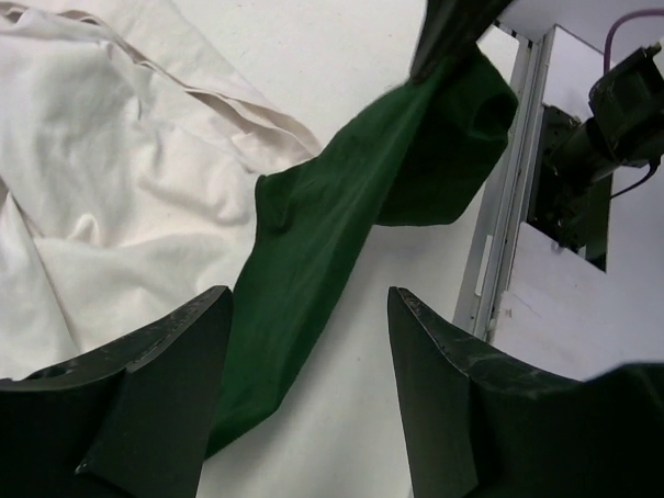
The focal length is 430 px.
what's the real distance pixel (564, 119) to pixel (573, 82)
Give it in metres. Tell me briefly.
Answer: A straight line from pixel (564, 119) to pixel (573, 82) would be 0.094 metres long.
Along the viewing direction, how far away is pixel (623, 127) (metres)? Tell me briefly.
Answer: From the lens, pixel (623, 127) is about 0.406 metres away.
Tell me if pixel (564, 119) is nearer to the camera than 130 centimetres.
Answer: Yes.
